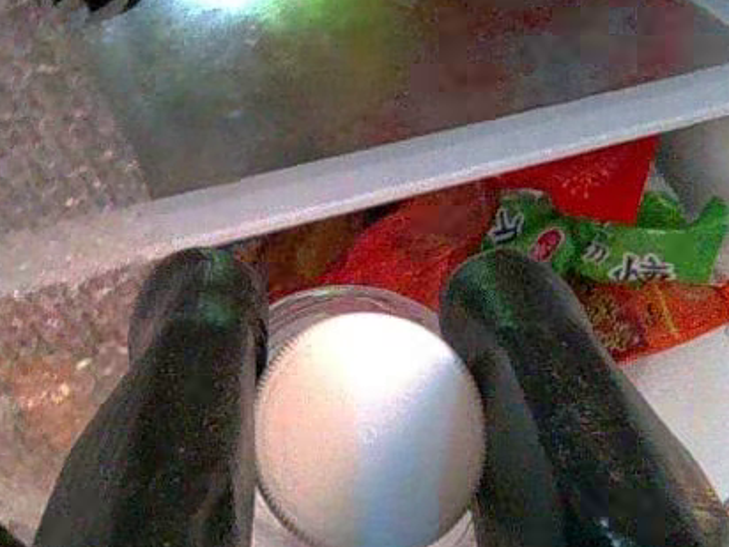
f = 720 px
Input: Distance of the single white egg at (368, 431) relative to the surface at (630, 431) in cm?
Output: My estimate is 2.6 cm.
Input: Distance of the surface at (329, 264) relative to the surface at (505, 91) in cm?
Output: My estimate is 15.9 cm.
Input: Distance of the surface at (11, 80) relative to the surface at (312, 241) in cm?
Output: My estimate is 30.8 cm.
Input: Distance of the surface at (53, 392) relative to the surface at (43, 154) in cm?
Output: My estimate is 9.0 cm.
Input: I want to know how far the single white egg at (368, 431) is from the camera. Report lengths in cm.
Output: The depth is 7.7 cm.
